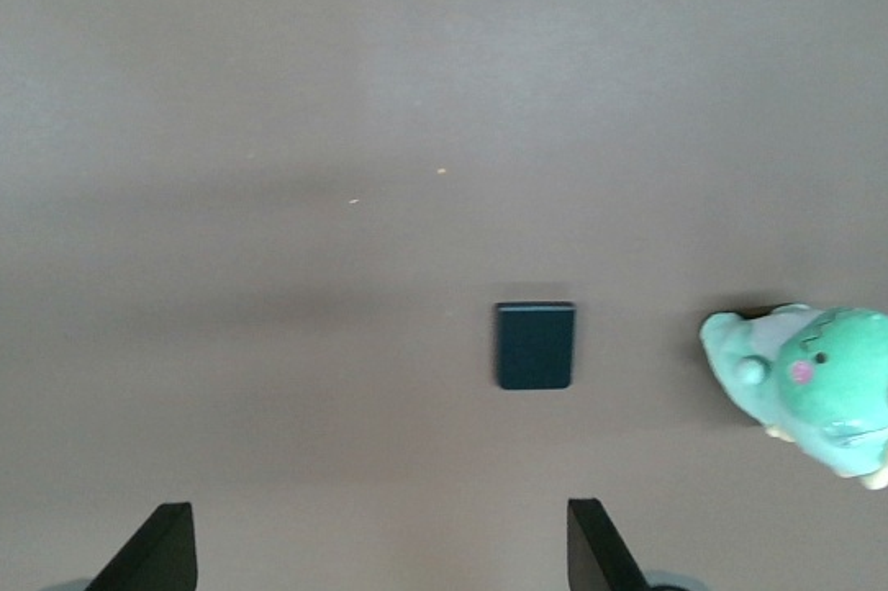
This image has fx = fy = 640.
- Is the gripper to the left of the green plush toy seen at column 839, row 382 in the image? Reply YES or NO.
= YES.
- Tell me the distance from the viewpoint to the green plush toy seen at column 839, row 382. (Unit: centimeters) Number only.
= 45
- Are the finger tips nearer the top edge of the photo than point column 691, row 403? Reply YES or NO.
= NO.
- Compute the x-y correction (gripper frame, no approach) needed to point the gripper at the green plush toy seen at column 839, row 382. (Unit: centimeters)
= right: 31; down: 4
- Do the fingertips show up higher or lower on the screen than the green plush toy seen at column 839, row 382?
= Lower.
